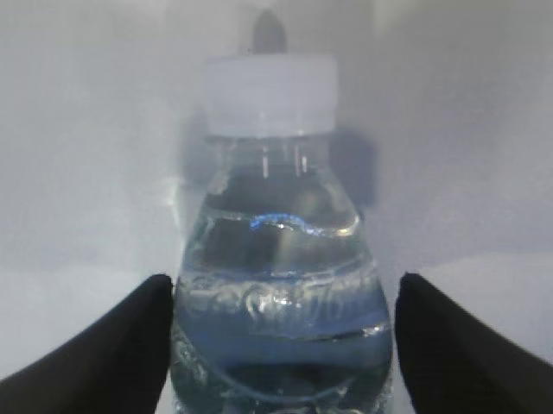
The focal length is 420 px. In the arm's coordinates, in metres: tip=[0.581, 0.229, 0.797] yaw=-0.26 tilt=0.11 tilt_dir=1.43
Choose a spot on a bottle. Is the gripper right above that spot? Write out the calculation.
Bottle: pixel (246, 357)
Going straight down, the gripper lands at: (284, 304)
Gap right in the image ≈ -0.009 m
Gap up in the image ≈ -0.004 m
Image right, in the arm's axes = (cos(yaw), sin(yaw)) = (cos(-0.26), sin(-0.26)) = (0.966, -0.257)
Image up, in the arm's axes = (-sin(yaw), cos(yaw)) = (0.257, 0.966)
Move = gap right * image right + gap up * image up = -0.009 * (0.966, -0.257) + (-0.004) * (0.257, 0.966) = (-0.010, -0.002) m
Target = tip + move = (0.581, 0.229) + (-0.010, -0.002) = (0.571, 0.227) m
Distance to move = sqrt((-0.010)^2 + (-0.002)^2) = 0.010 m
Lined up (within 0.02 m)? 0.010 < 0.02, so yes
